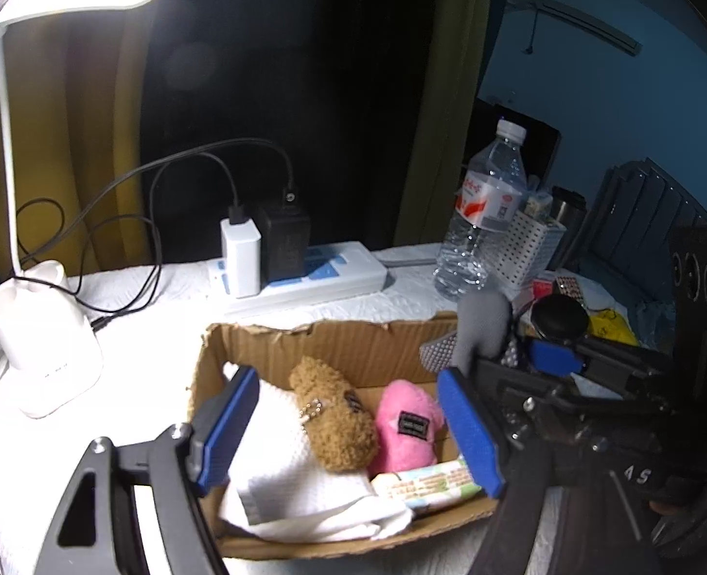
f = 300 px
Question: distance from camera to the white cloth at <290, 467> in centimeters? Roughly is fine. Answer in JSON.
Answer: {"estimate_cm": 12}

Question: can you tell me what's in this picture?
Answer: a robot gripper with blue pads is reaching over an open cardboard box holding soft toys, a white cloth and a small packet, on a white-covered table with a power strip and a plastic bottle behind it.

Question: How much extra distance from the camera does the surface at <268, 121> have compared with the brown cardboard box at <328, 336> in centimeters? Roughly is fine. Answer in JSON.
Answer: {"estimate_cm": 41}

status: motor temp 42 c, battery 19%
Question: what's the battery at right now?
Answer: the battery is at 19%.

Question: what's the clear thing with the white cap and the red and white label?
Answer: it's a plastic water bottle.

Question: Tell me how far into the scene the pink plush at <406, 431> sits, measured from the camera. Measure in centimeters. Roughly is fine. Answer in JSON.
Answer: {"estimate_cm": 17}

